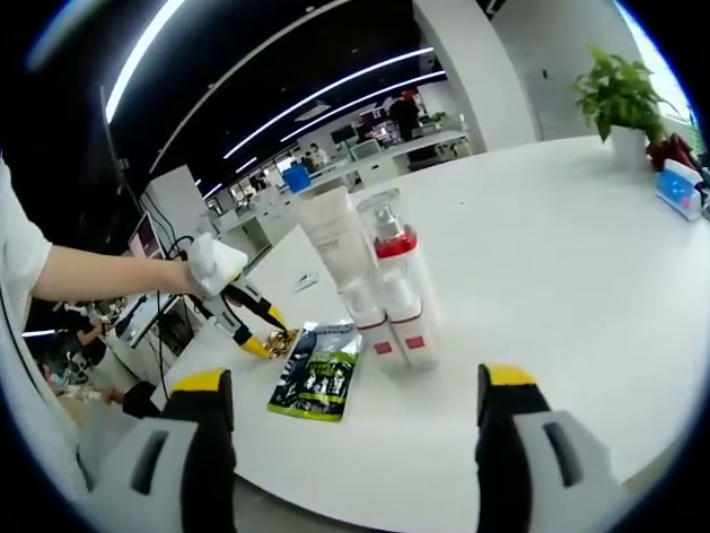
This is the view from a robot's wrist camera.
Prompt: Taking depth into account, what's the distance between the surface at (341, 82) and the surface at (217, 387)? Round it.
Response: Roughly 5.1 meters in a straight line.

Prompt: Taking depth into account, what's the distance between the surface at (380, 328) and the surface at (430, 78)? Round it.
Response: Roughly 5.7 meters in a straight line.

Prompt: Taking depth into account, what's the distance between the surface at (322, 255) and the surface at (380, 181)? Round it.
Response: Roughly 2.3 meters in a straight line.

Prompt: Find the depth of the surface at (322, 255). Round it.
Response: 0.2 meters, roughly.

